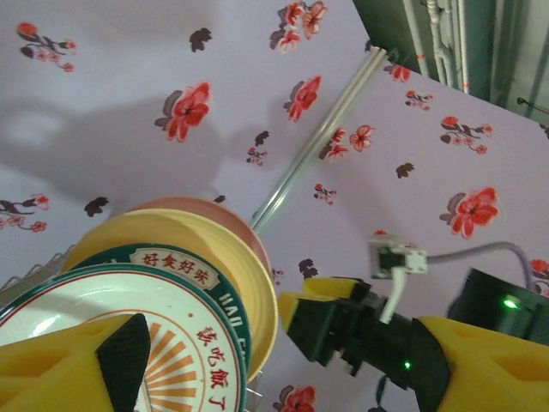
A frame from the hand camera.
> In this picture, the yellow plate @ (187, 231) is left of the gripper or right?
left
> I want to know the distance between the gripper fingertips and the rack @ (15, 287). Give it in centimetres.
29.5cm
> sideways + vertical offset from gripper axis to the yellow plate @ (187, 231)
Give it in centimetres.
8.2cm to the left, then 9.4cm down
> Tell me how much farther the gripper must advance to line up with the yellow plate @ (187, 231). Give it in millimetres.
181mm
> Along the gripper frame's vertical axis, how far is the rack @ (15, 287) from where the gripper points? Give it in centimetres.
12.8cm down
